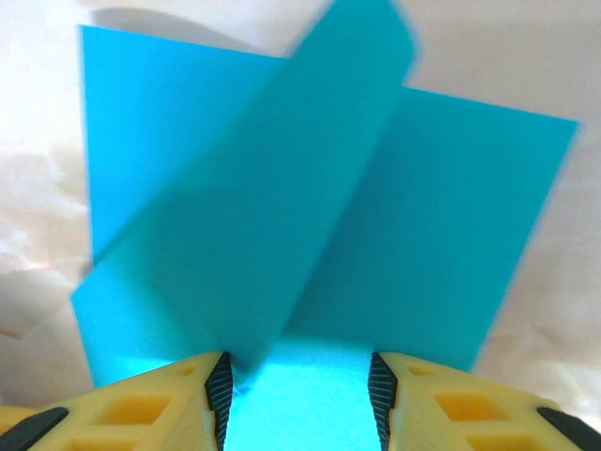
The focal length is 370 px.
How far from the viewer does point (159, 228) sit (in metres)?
0.09

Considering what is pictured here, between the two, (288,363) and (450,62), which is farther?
(288,363)

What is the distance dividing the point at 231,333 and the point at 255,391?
0.063 feet

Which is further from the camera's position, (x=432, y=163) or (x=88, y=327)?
(x=88, y=327)

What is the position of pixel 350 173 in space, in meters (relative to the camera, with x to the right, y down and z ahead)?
(0.010, -0.012, 0.077)

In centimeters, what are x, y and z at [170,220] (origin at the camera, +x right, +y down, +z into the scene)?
(-3.1, -0.2, 8.9)

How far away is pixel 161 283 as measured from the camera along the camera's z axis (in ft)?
0.31

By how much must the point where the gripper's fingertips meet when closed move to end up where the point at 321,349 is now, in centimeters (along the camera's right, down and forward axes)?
(0.5, -0.5, 0.1)

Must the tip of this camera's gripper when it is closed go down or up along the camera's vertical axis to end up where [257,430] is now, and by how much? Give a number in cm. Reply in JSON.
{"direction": "down", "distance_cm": 2.3}

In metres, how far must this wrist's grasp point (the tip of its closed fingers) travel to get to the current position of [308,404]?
0.01

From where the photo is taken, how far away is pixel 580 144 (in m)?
0.07

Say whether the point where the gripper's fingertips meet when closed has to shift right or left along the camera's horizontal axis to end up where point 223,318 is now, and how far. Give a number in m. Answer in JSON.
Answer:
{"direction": "left", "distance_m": 0.021}

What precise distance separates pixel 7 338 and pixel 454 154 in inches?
5.40

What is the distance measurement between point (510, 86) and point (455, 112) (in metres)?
0.01

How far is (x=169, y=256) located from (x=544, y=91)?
0.09 meters

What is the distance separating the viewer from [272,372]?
0.323 ft

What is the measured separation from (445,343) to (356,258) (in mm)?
30

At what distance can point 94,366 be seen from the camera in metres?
0.11

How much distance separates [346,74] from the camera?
0.232 ft

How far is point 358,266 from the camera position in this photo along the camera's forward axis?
0.276 ft

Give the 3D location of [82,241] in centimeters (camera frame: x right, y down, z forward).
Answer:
(-5.8, 0.3, 9.7)

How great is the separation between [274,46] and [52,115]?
0.183ft

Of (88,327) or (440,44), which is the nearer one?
(440,44)

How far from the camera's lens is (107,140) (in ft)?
0.28

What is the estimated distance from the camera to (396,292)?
8.5cm
